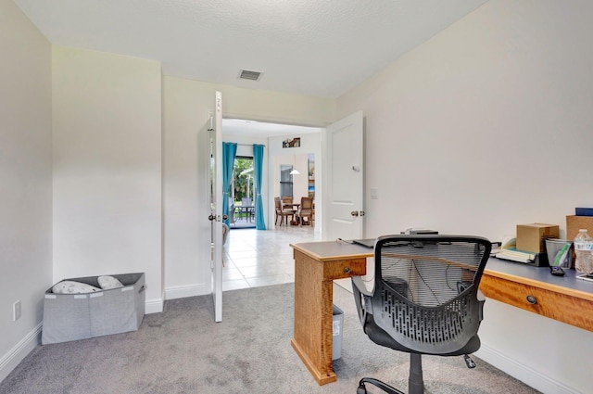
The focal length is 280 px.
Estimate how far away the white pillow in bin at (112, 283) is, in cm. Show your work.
Opposite edges: (98, 285), (122, 282)
Physical span ≈ 20.8 cm
Span in the image = √((122 - 98)² + (285 - 282)²) = 24 px
Distance from the camera = focal length × physical span / span in the image = 280 × 20.8 / 24 = 242.7 cm
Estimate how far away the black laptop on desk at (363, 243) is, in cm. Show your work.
Opposite edges: (352, 242), (375, 242)
Physical span ≈ 17.9 cm
Span in the image = 375 - 352 = 23 px
Distance from the camera = focal length × physical span / span in the image = 280 × 17.9 / 23 = 217.9 cm
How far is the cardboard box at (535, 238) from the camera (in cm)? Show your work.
Opposite edges: (515, 237), (559, 237)
Physical span ≈ 23.2 cm
Span in the image = 559 - 515 = 44 px
Distance from the camera = focal length × physical span / span in the image = 280 × 23.2 / 44 = 147.6 cm
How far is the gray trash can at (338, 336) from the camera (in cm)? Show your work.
Opposite edges: (336, 305), (335, 360)
Physical span ≈ 38.5 cm
Span in the image = √((336 - 335)² + (360 - 305)²) = 55 px
Distance from the camera = focal length × physical span / span in the image = 280 × 38.5 / 55 = 196.0 cm
